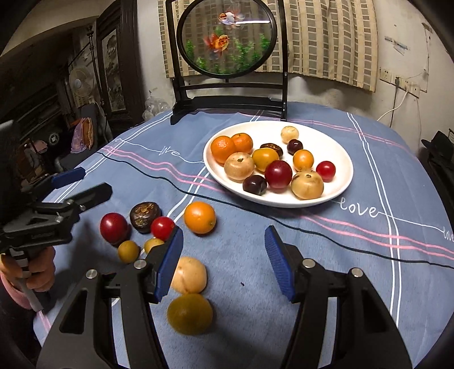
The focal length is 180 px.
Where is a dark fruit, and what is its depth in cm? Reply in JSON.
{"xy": [254, 185], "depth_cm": 21.8}
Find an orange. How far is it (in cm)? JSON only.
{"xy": [223, 148], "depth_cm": 26.9}
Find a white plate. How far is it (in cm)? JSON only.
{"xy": [323, 148], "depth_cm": 29.6}
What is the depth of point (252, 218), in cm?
21.3
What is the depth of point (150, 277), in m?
0.07
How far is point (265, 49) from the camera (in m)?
0.35
